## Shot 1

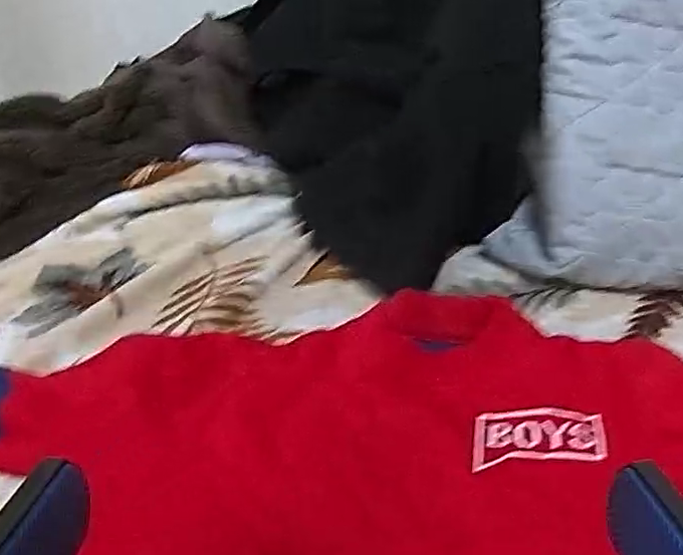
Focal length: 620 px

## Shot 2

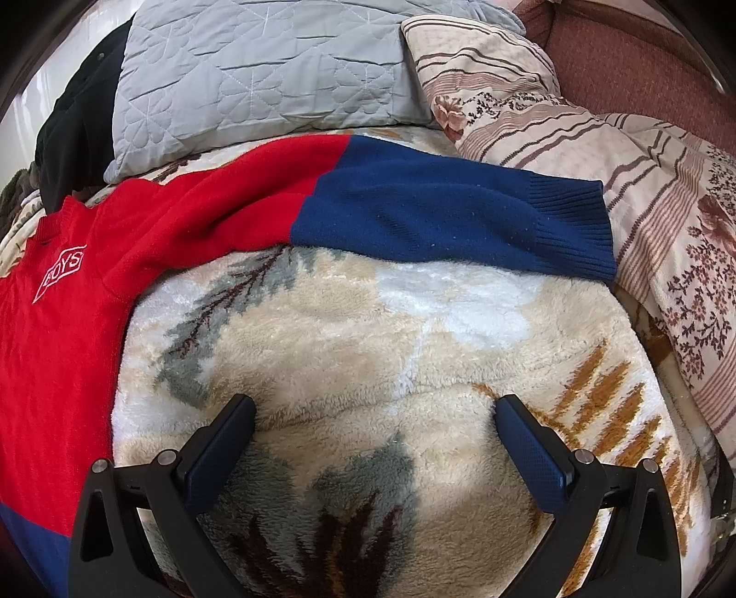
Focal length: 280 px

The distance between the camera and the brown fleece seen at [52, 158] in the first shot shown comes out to 69 cm.
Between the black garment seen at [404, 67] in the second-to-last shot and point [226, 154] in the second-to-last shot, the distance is 25 cm.
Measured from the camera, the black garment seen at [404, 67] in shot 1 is 54 cm away.
